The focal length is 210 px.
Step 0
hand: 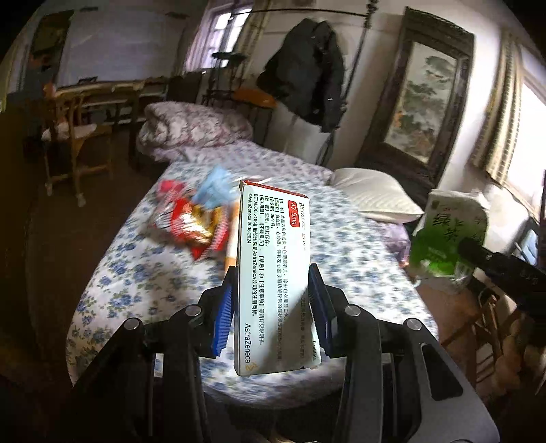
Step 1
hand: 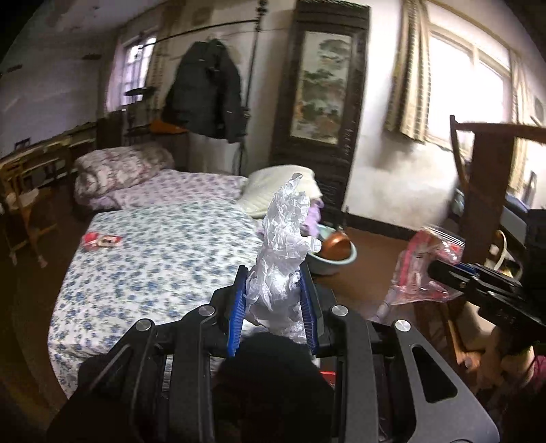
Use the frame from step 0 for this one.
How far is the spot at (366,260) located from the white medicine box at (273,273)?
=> About 29.2 cm apart.
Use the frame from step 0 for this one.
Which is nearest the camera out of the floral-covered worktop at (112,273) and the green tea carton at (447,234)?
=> The nearer one is the green tea carton.
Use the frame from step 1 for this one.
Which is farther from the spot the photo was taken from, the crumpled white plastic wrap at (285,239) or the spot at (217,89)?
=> The spot at (217,89) is more distant.
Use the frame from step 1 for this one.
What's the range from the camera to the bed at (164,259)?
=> Estimated at 40.0 cm.
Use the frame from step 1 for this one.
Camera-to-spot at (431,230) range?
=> It's about 16.5 cm away.
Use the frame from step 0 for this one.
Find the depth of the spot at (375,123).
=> Somewhere near 119.8 cm.
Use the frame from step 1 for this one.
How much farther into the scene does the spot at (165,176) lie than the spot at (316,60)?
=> 31.3 cm.
